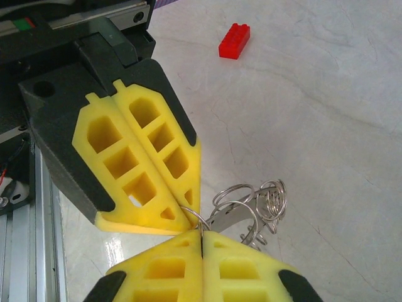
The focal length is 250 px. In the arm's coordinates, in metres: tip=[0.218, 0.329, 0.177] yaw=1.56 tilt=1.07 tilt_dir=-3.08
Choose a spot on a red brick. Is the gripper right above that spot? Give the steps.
Red brick: at (234, 40)
Where the gripper would land: (224, 290)
Gap right in the image ≈ 0.039 m
Gap up in the image ≈ 0.346 m
Image right, in the arm's axes = (cos(yaw), sin(yaw)) = (cos(1.56), sin(1.56)) = (0.011, 1.000)
Image up, in the arm's axes = (-sin(yaw), cos(yaw)) = (-1.000, 0.011)
Move = gap right * image right + gap up * image up = 0.039 * (0.011, 1.000) + 0.346 * (-1.000, 0.011) = (-0.346, 0.043) m
Goal = tip + move = (0.218, 0.329) + (-0.346, 0.043) = (-0.128, 0.372) m
Distance to move = sqrt((-0.346)^2 + 0.043^2) = 0.349 m
Lined up (within 0.02 m)? 0.349 >= 0.02, so no
